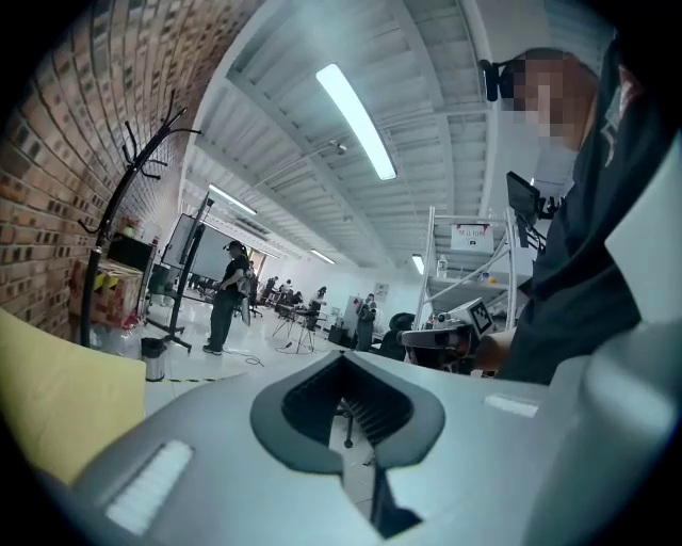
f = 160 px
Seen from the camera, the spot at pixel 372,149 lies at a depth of 1.2 m.
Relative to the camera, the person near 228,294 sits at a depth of 1.9 m.
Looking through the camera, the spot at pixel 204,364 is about 1.3 m away.
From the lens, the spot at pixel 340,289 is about 5.0 m away.
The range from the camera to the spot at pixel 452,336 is 0.2 m.
